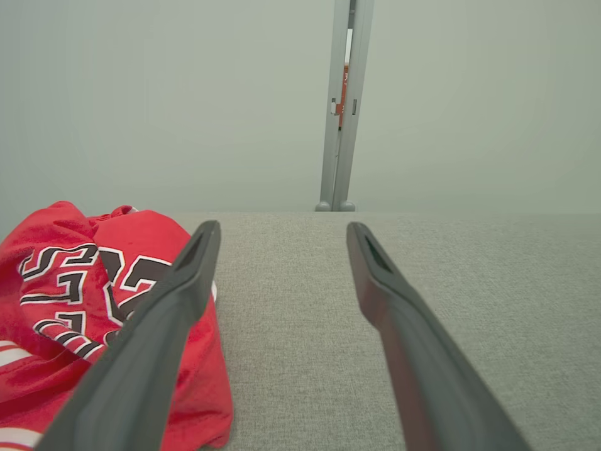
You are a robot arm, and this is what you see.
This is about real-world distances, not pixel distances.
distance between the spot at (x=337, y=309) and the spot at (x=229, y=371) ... 0.113 m
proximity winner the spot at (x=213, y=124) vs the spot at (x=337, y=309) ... The spot at (x=337, y=309)
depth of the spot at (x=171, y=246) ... 0.237 m
